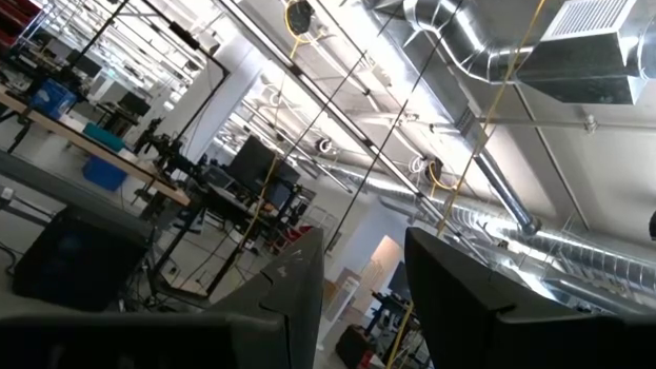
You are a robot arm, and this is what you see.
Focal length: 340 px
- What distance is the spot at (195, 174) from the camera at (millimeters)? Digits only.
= 2802
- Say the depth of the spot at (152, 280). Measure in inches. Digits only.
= 98.9
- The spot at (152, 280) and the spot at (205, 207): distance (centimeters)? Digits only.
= 67.1
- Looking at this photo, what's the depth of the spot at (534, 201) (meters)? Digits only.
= 4.050
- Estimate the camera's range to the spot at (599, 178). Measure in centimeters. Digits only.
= 309.2
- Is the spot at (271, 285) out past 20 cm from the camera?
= nope
